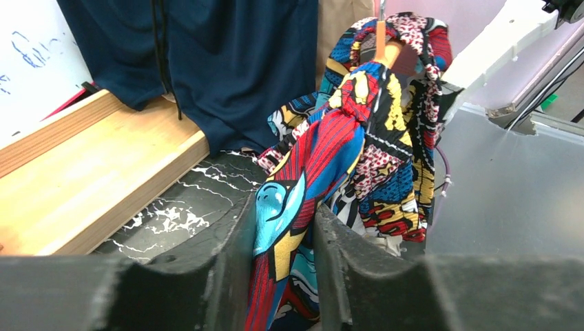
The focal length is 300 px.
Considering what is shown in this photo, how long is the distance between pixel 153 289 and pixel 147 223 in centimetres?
48.0

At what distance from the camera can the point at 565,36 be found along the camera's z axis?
0.572 metres

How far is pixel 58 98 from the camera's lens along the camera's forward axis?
56.6cm

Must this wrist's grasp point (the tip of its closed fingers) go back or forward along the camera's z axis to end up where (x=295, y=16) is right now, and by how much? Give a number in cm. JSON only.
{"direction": "forward", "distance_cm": 27.1}

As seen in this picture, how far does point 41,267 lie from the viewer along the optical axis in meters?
0.033

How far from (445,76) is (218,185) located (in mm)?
408

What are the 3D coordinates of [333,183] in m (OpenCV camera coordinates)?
(0.021, 0.006, 0.132)

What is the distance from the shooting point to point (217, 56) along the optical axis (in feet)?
1.698

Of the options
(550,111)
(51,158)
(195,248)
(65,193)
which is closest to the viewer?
(195,248)

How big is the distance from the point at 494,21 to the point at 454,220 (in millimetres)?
321

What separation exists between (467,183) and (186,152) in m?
0.536

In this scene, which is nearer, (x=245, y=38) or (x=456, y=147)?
(x=245, y=38)

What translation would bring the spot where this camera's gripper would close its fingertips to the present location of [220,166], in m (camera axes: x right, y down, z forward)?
(-0.119, -0.021, 0.400)

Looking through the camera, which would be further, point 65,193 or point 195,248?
point 65,193

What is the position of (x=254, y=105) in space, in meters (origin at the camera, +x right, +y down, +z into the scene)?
(-0.058, -0.113, 0.540)

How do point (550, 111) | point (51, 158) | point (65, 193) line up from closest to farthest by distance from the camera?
point (65, 193)
point (51, 158)
point (550, 111)

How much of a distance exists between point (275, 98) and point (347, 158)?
16.00 inches

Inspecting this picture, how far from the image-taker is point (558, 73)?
598 mm

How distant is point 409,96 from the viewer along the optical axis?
195 millimetres

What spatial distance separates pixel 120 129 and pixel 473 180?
704 mm

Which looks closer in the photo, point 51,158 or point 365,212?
point 365,212

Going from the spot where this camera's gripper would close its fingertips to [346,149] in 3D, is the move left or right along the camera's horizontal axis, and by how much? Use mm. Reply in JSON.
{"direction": "right", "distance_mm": 29}

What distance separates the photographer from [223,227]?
10.0cm

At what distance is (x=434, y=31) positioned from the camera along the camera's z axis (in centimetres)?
20.2

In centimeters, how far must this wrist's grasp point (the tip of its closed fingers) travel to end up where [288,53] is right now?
36.8

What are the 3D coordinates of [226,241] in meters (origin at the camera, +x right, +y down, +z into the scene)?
(-0.018, 0.021, 0.088)

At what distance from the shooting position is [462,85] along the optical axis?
17.17 inches
